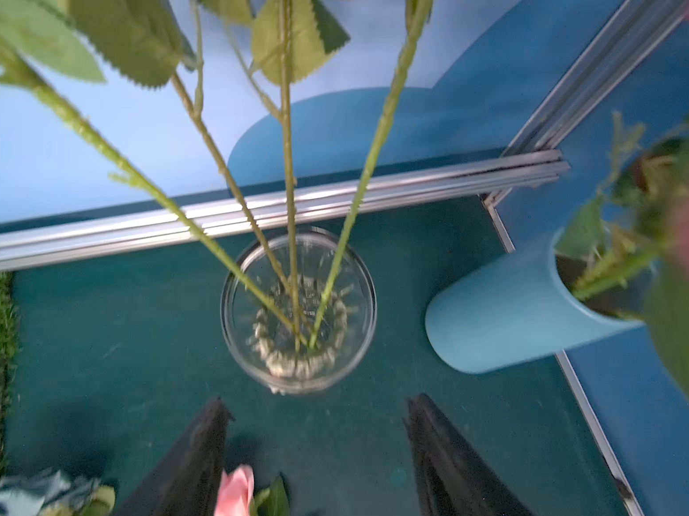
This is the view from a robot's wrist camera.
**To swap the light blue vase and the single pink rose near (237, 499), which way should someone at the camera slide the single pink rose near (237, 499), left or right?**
Right.

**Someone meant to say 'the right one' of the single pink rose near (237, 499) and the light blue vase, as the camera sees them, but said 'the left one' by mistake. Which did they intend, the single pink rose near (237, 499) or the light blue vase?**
The light blue vase.

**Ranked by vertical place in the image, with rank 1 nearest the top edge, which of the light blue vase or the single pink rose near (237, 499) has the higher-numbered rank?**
The single pink rose.

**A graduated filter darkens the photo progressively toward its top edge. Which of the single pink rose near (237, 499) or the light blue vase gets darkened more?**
The light blue vase.

